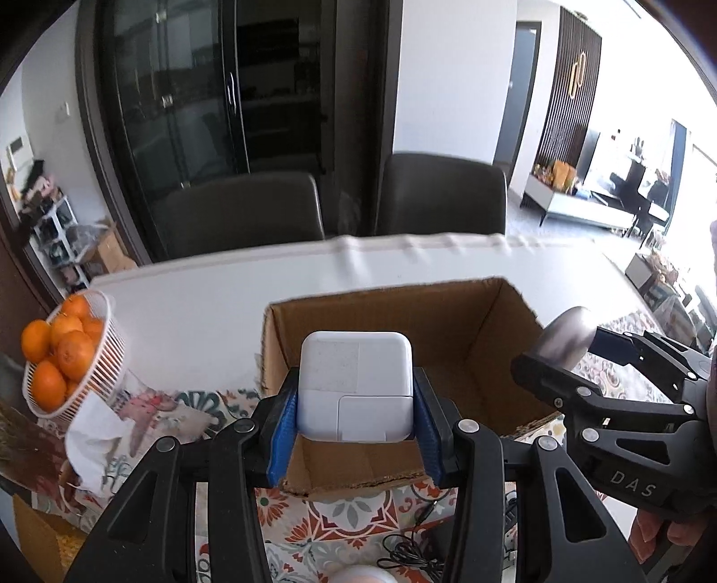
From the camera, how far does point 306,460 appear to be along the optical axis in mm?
264

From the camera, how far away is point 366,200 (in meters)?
1.607

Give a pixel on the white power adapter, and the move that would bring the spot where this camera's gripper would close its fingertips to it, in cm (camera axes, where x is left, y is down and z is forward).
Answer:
(356,386), offset (-0.1, -0.5, -3.4)

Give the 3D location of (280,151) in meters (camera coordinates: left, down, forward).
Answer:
(0.485, -0.990, 1.539)

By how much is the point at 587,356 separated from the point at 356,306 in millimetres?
444

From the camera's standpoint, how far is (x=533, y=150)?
1.983m

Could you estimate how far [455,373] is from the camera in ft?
1.109

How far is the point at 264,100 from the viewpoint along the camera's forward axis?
1243 mm

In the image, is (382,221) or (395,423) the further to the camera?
(382,221)

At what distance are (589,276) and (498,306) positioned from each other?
0.511 metres

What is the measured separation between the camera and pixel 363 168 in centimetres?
145.9

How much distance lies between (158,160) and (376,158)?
117.3 cm

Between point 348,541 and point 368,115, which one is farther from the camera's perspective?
point 368,115

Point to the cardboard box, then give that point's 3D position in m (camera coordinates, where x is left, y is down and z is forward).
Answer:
(448, 341), at (-0.111, 0.043, 0.313)

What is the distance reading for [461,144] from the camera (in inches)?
46.63

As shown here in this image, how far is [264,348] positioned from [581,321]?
20.9 cm

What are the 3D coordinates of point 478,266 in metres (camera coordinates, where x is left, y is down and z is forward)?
(-0.245, -0.077, 0.507)

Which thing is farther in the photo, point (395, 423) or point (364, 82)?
point (364, 82)

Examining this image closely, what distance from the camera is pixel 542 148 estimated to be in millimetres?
1894
